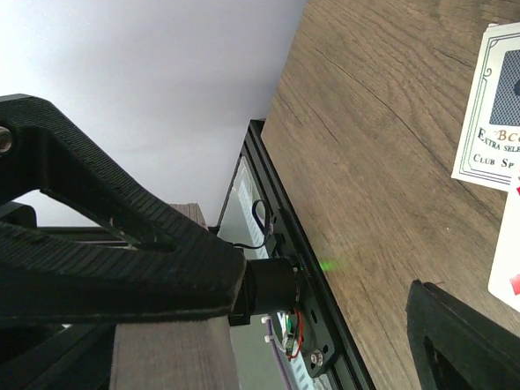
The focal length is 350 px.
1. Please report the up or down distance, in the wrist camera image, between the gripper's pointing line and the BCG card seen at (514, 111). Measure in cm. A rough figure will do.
up by 3 cm
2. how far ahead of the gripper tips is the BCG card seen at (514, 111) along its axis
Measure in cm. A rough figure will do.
approximately 11 cm
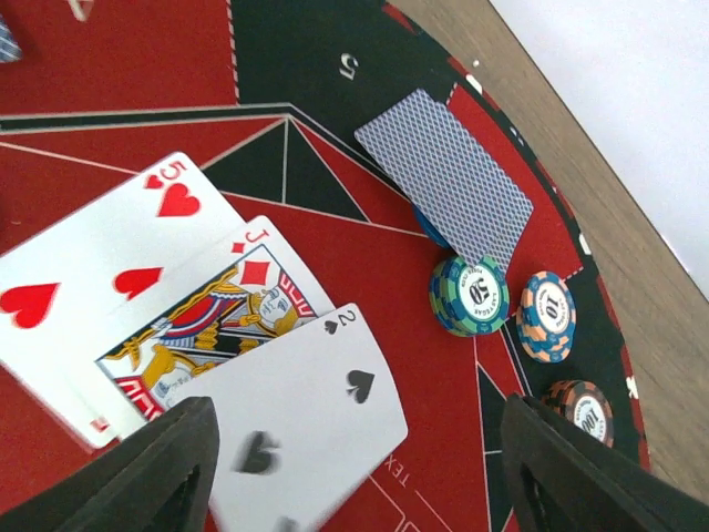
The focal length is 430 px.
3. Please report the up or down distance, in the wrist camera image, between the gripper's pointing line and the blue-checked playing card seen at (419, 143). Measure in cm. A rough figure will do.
up by 3 cm
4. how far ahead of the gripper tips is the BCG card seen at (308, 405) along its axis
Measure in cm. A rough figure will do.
approximately 5 cm
